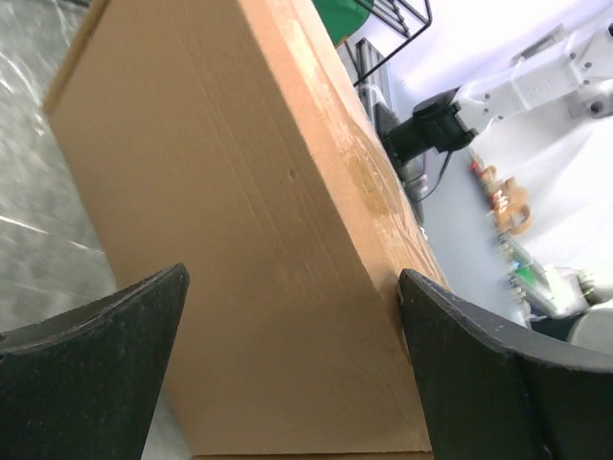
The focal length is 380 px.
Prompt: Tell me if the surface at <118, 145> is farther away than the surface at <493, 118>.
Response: no

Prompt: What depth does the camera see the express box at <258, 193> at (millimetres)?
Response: 158 mm

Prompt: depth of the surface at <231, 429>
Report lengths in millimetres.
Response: 212 mm

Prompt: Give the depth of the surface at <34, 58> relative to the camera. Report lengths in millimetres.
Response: 270 mm

